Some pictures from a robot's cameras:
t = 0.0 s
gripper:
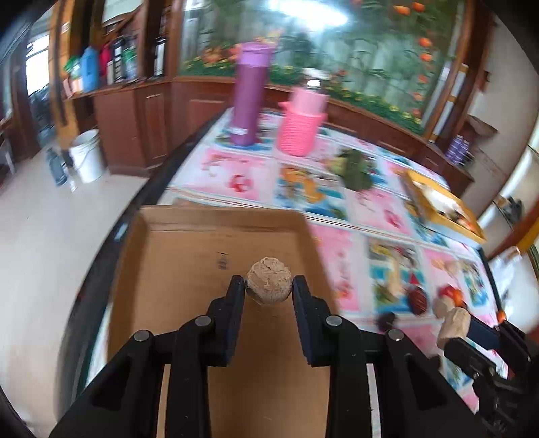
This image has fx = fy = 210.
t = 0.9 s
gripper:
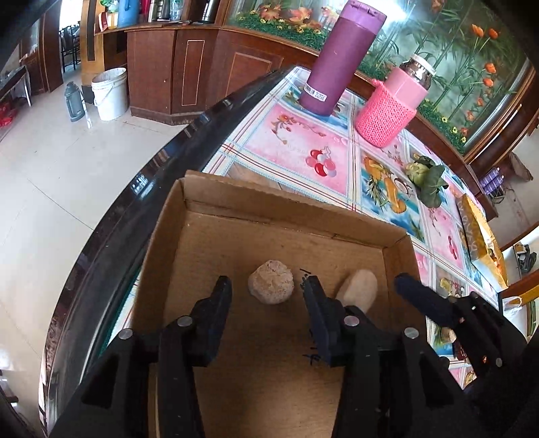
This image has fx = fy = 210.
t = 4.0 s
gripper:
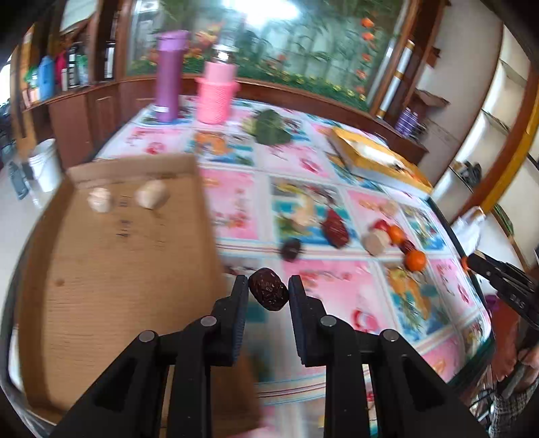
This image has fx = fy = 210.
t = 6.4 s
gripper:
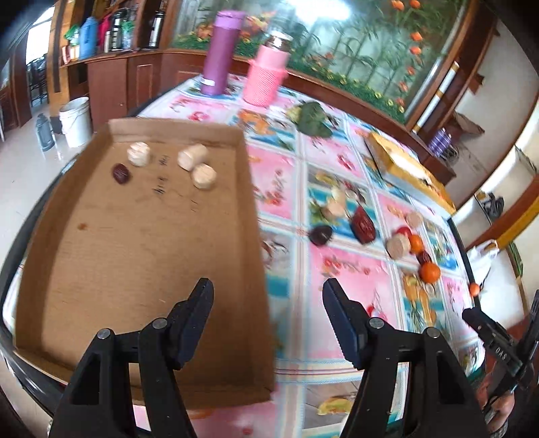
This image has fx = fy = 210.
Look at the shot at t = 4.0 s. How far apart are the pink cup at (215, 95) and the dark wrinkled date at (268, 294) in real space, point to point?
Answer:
I'd say 41.8 cm.
